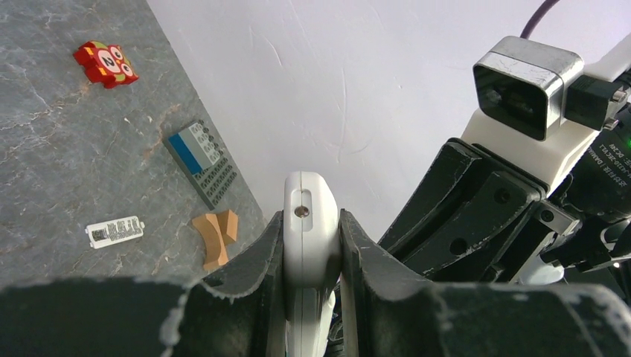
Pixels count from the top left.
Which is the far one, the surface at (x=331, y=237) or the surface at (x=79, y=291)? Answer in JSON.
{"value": "surface at (x=331, y=237)"}
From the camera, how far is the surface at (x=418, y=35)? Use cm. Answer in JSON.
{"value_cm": 62.5}
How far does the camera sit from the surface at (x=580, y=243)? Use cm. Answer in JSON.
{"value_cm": 24.6}
